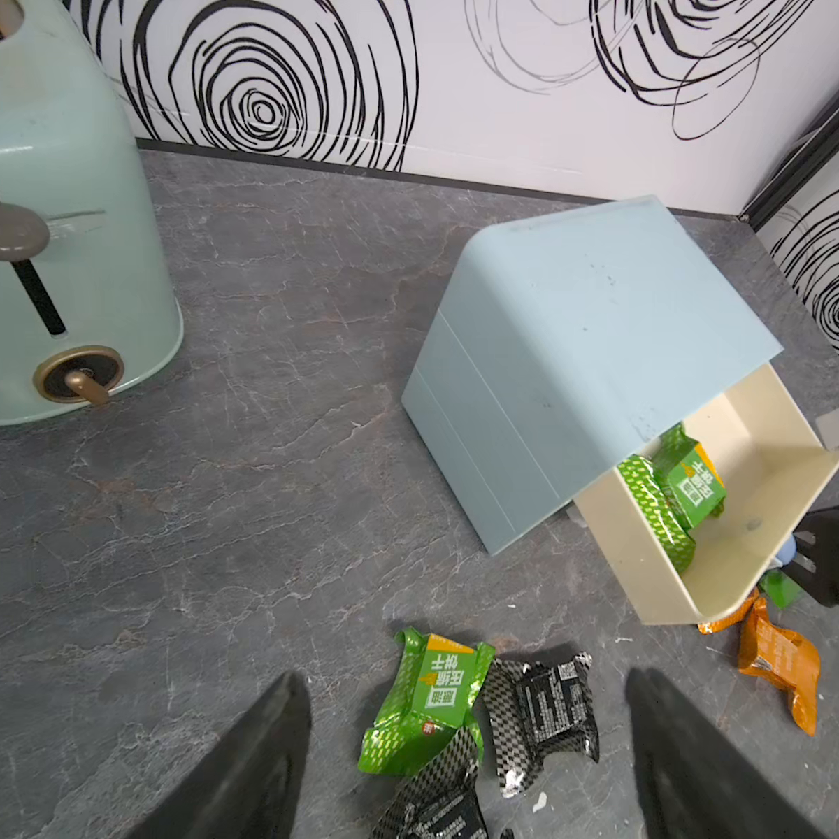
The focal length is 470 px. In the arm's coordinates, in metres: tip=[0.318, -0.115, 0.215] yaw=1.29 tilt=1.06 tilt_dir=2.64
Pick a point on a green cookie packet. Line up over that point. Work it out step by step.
Green cookie packet: pixel (442, 668)
Where the gripper would land: (334, 718)
Gap right in the image ~ 0.056 m
Gap up in the image ~ 0.022 m
Image right, in the arm's axes = (cos(yaw), sin(yaw)) = (cos(1.29), sin(1.29)) = (0.277, 0.961)
Image up, in the arm's axes = (-sin(yaw), cos(yaw)) = (-0.961, 0.277)
Move = gap right * image right + gap up * image up = 0.056 * (0.277, 0.961) + 0.022 * (-0.961, 0.277) = (-0.006, 0.060) m
Goal = tip + move = (0.318, -0.115) + (-0.006, 0.060) = (0.312, -0.055) m
Length of the move = sqrt((-0.006)**2 + 0.060**2) = 0.060 m
Lined up before the move (within 0.02 m)? 0.060 >= 0.02, so no
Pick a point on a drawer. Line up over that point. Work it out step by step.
Drawer: pixel (773, 461)
Where the gripper would land: (334, 718)
Gap right in the image ~ 0.262 m
Gap up in the image ~ 0.140 m
Image right, in the arm's axes = (cos(yaw), sin(yaw)) = (cos(1.29), sin(1.29)) = (0.277, 0.961)
Image up, in the arm's axes = (-sin(yaw), cos(yaw)) = (-0.961, 0.277)
Move = gap right * image right + gap up * image up = 0.262 * (0.277, 0.961) + 0.140 * (-0.961, 0.277) = (-0.062, 0.291) m
Goal = tip + move = (0.318, -0.115) + (-0.062, 0.291) = (0.256, 0.176) m
Length of the move = sqrt((-0.062)**2 + 0.291**2) = 0.298 m
Lined up before the move (within 0.02 m)? 0.298 >= 0.02, so no
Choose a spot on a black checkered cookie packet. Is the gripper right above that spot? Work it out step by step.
Black checkered cookie packet: pixel (540, 700)
Where the gripper would land: (334, 718)
Gap right in the image ~ 0.121 m
Gap up in the image ~ 0.008 m
Image right, in the arm's axes = (cos(yaw), sin(yaw)) = (cos(1.29), sin(1.29)) = (0.277, 0.961)
Image up, in the arm's axes = (-sin(yaw), cos(yaw)) = (-0.961, 0.277)
Move = gap right * image right + gap up * image up = 0.121 * (0.277, 0.961) + 0.008 * (-0.961, 0.277) = (0.026, 0.118) m
Goal = tip + move = (0.318, -0.115) + (0.026, 0.118) = (0.344, 0.003) m
Length of the move = sqrt(0.026**2 + 0.118**2) = 0.121 m
Lined up (within 0.02 m)? 0.121 >= 0.02, so no
